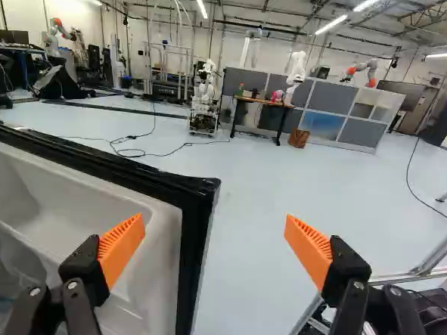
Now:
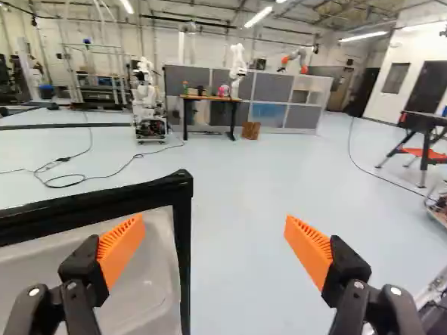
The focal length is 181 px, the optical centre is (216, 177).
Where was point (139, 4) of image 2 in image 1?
[214, 10]
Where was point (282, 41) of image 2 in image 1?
[354, 51]
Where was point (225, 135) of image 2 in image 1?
[270, 139]
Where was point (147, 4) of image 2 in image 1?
[222, 10]
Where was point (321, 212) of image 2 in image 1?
[353, 229]
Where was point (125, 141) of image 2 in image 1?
[180, 130]
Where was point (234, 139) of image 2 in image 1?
[279, 144]
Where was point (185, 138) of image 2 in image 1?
[232, 136]
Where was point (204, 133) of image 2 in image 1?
[250, 134]
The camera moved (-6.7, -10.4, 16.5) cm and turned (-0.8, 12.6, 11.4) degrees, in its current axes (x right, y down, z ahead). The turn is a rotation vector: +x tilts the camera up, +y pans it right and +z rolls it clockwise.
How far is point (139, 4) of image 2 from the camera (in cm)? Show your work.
In image 1: (214, 10)
Lens distortion: too large to triangulate
Estimated depth ≈ 577.3 cm
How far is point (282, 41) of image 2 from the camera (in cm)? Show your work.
In image 1: (354, 51)
Lens distortion: too large to triangulate
Estimated depth ≈ 685.3 cm
